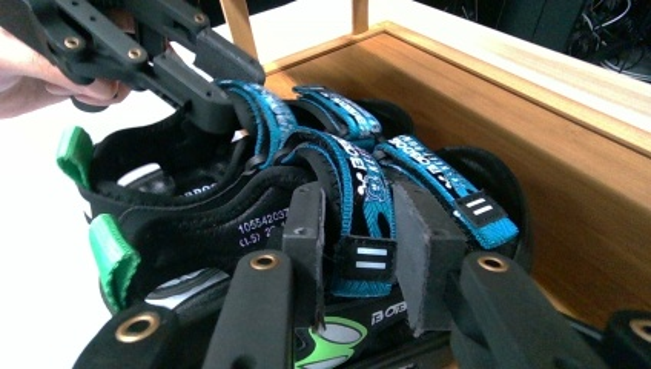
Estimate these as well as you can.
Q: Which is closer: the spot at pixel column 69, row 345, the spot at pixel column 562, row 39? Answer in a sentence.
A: The spot at pixel column 69, row 345 is nearer the lens.
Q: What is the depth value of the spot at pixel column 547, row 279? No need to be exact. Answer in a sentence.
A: It's roughly 169 mm from the lens.
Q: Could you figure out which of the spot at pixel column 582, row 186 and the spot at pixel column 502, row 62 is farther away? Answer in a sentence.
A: The spot at pixel column 502, row 62 is further away.
